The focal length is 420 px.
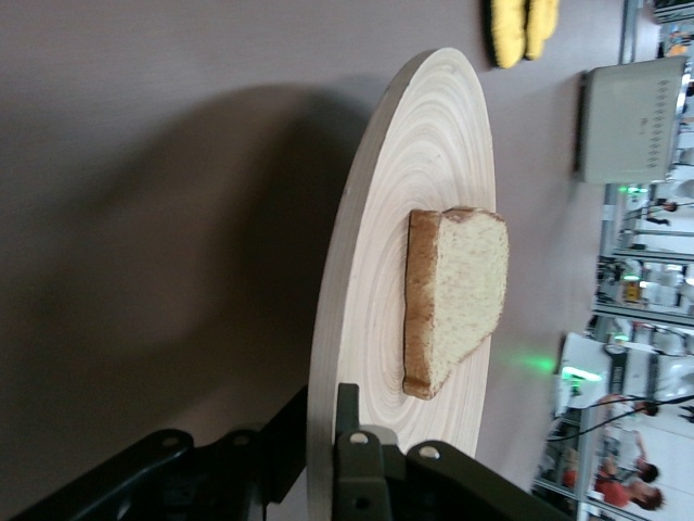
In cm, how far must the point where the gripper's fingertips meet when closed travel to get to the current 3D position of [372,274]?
6.9

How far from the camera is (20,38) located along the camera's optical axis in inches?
4.86

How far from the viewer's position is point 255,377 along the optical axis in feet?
0.695

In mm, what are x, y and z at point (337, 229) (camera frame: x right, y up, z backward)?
(-4, 11, -133)

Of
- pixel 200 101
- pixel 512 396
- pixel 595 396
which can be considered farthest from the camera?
pixel 595 396

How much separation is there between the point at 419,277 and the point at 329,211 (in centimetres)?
6.5

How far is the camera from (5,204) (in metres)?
0.125

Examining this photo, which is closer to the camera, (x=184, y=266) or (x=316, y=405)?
(x=316, y=405)

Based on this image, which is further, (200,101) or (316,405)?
(200,101)

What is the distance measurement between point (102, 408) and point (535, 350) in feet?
2.630

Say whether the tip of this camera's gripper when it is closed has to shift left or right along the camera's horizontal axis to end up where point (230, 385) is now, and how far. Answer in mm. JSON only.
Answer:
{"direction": "left", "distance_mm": 47}

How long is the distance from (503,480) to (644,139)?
1000 mm

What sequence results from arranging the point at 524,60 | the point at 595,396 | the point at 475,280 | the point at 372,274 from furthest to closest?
1. the point at 595,396
2. the point at 524,60
3. the point at 475,280
4. the point at 372,274

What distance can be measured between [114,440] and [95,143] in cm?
10.8

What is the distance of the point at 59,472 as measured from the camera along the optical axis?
14.4 cm

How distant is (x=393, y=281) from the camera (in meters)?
0.222

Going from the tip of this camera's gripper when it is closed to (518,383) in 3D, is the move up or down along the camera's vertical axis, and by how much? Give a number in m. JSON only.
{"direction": "down", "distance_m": 0.143}

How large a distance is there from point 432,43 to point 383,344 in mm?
248

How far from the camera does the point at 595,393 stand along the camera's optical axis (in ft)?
3.392

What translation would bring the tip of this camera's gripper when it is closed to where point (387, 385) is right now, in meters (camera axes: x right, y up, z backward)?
(0.031, -0.003, -0.065)

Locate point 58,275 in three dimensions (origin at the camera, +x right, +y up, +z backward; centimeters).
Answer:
(-9.6, -0.3, -13.7)

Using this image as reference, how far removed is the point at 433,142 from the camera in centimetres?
22.7

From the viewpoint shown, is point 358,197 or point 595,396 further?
point 595,396

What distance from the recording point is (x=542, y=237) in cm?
74.7

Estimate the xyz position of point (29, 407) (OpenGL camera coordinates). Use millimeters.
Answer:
(-104, -46, -135)

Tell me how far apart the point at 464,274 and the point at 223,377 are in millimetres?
155

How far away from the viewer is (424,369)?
0.798 ft
